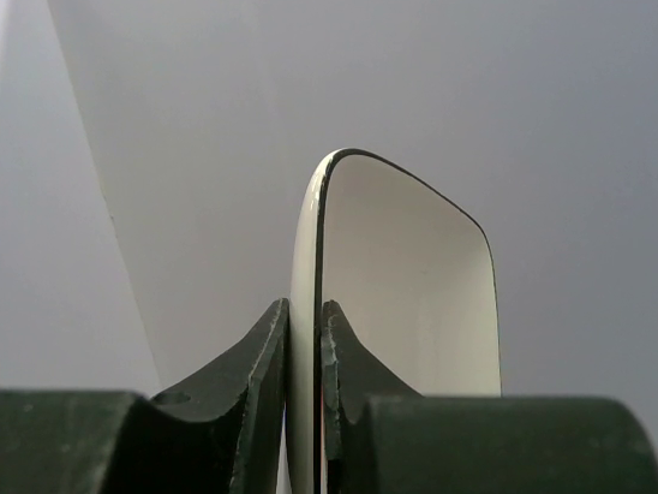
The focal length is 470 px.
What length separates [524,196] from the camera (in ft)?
1.279

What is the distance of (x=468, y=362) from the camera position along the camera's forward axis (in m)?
0.222

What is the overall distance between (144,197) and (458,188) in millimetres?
474

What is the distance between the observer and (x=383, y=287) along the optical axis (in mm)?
189

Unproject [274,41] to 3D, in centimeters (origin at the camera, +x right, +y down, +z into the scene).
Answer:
(-5.8, -21.6, 49.9)

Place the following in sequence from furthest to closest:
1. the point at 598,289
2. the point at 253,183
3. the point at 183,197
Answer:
1. the point at 183,197
2. the point at 253,183
3. the point at 598,289

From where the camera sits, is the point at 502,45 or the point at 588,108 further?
the point at 502,45

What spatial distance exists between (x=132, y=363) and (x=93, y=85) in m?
0.438

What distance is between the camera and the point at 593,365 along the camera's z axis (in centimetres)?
38.7

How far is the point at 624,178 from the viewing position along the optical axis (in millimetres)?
344

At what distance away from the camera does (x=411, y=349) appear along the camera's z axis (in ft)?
0.674

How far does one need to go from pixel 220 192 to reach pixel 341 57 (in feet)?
0.783

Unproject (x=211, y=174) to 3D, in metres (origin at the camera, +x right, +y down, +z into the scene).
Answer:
(-0.150, -0.092, 0.603)

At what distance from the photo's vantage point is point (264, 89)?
0.521 m

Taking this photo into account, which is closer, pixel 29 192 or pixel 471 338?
pixel 471 338

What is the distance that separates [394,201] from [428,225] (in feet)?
0.087

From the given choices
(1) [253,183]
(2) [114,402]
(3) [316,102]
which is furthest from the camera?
(1) [253,183]

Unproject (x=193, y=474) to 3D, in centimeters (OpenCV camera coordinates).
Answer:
(-1.5, 2.5, 5.1)

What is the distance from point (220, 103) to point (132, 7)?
0.633ft

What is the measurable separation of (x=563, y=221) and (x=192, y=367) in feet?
1.908

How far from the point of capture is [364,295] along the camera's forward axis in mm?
178

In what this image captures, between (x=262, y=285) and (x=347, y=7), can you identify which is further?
(x=262, y=285)

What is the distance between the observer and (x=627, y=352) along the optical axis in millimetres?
370
